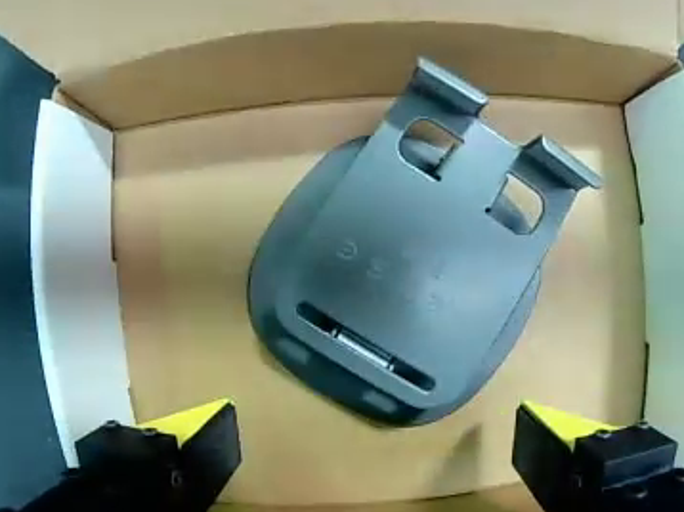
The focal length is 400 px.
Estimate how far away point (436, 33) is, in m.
0.089
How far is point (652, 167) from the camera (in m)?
0.111
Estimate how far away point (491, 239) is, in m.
0.101
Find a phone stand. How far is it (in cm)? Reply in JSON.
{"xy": [404, 276], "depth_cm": 10.1}
